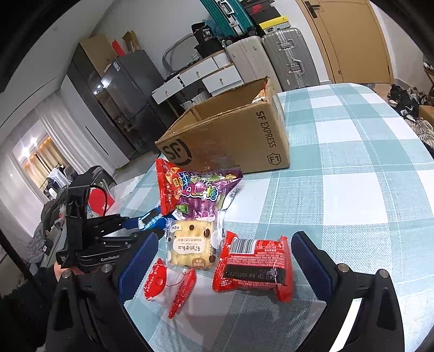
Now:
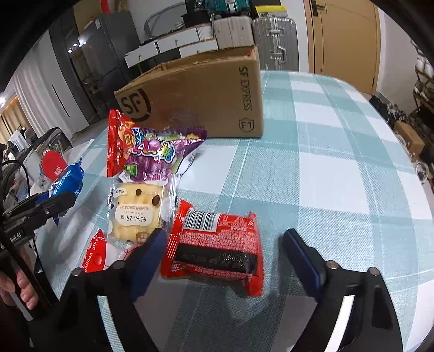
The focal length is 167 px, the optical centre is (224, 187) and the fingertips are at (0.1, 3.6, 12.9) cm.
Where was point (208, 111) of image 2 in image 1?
[240, 152]
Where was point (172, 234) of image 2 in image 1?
[221, 258]
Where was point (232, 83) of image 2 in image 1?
[254, 127]
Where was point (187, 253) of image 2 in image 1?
[232, 271]
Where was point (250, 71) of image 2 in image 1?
[266, 114]
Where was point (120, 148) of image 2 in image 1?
[170, 191]
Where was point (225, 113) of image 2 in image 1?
[254, 152]
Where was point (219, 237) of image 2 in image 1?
[256, 258]
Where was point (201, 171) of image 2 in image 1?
[242, 205]
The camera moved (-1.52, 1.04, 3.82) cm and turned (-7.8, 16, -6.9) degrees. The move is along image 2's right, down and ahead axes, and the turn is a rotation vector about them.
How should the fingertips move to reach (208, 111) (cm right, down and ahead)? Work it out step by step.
In image 1: (240, 152)
Lens distortion: too large to triangulate
Estimated depth ~ 19.7 cm
Right of the camera ~ -2.1 cm
Down from the camera ~ -9.8 cm
From the fingertips = (right, down, depth) - fingertips = (-2.1, -9.8, 19.7) - (0.1, 3.6, 12.9) = (-2.2, -13.4, 6.8) cm
Between the fingers? no
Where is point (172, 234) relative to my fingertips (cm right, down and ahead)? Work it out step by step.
In image 1: (221, 258)
Lens distortion: small
Corrected for the turn = (221, 258) rotated by (7.8, -16, 6.9) degrees = (167, 232)
Disparity in x = 167 - 172 = -5 px, too small to triangulate
Estimated depth ~ 13.0 cm
Right of the camera ~ -4.4 cm
Down from the camera ~ 3.9 cm
From the fingertips = (right, down, depth) - fingertips = (-4.4, 3.9, 13.0) - (0.1, 3.6, 12.9) = (-4.5, 0.3, 0.1) cm
Between the fingers? maybe
